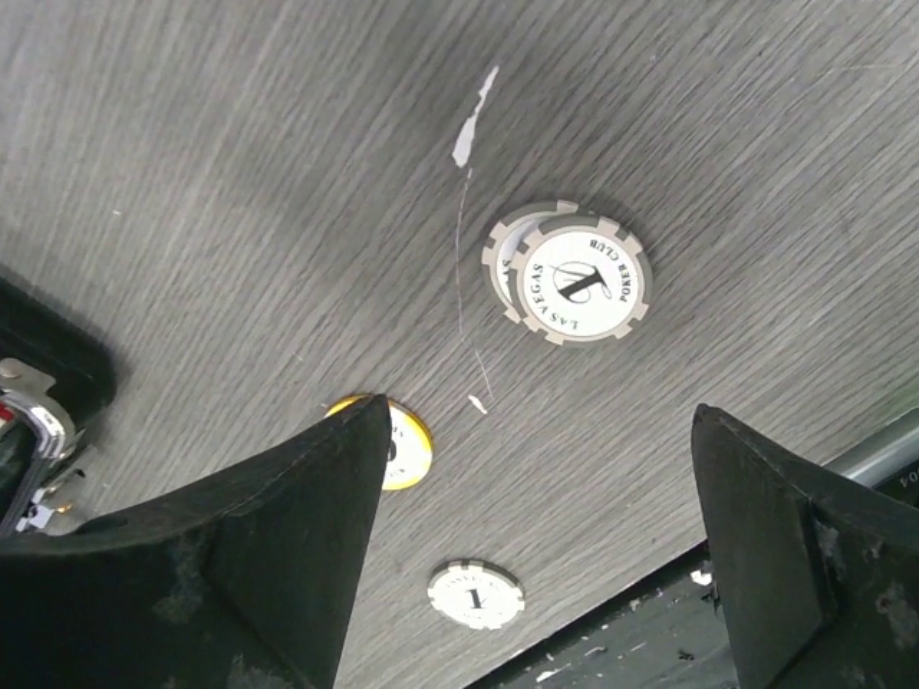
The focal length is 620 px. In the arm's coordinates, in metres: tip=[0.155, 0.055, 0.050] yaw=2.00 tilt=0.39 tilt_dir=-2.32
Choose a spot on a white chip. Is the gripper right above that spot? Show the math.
White chip: at (476, 594)
Going straight down, the gripper lands at: (558, 341)
Error right in the image ≈ -0.032 m
Error up in the image ≈ -0.124 m
Image right, in the arm's axes = (cos(yaw), sin(yaw)) = (cos(2.00), sin(2.00)) = (-0.416, 0.909)
Image up, in the arm's axes = (-sin(yaw), cos(yaw)) = (-0.909, -0.416)
Move = error right × image right + error up × image up = -0.032 × (-0.416, 0.909) + (-0.124) × (-0.909, -0.416) = (0.126, 0.022) m
Goal = tip + move = (0.155, 0.055) + (0.126, 0.022) = (0.281, 0.077) m
Distance to move = √(0.126² + 0.022²) = 0.128 m
Lined up (within 0.02 m)? 0.128 ≥ 0.02, so no
